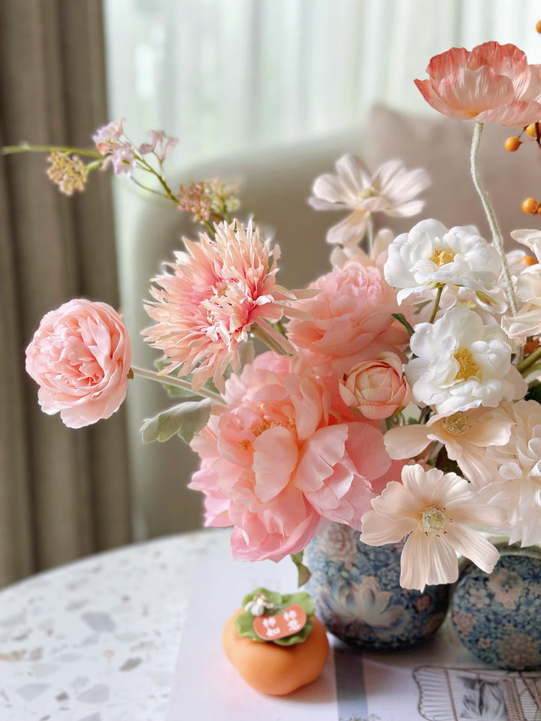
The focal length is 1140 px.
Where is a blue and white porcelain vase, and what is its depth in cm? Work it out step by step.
Position in the image: (368, 592)
Opposite edges: (306, 548), (428, 635)
Size in pixels = √((428 − 306)² + (635 − 548)²) = 150 px
Physical size ≈ 11.7 cm
Depth = focal length × physical size / size in pixels = 1140 × 11.7 / 150 = 88.9 cm
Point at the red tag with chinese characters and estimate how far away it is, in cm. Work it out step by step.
Position in the image: (280, 623)
Opposite edges: (255, 632), (306, 614)
Size in pixels = √((306 − 255)² + (632 − 614)²) = 54 px
Physical size ≈ 4.2 cm
Depth = focal length × physical size / size in pixels = 1140 × 4.2 / 54 = 88.7 cm
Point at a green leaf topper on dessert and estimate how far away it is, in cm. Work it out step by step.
Position in the image: (274, 610)
Opposite edges: (235, 618), (312, 613)
Size in pixels = √((312 − 235)² + (618 − 613)²) = 77 px
Physical size ≈ 6.3 cm
Depth = focal length × physical size / size in pixels = 1140 × 6.3 / 77 = 93.3 cm
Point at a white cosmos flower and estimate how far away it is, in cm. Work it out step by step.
Position in the image: (431, 525)
Opposite edges: (371, 501), (497, 552)
Size in pixels = √((497 − 371)² + (552 − 501)²) = 136 px
Physical size ≈ 9.0 cm
Depth = focal length × physical size / size in pixels = 1140 × 9.0 / 136 = 75.4 cm
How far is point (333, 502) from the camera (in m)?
0.76
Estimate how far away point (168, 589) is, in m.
1.14
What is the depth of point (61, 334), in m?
0.76
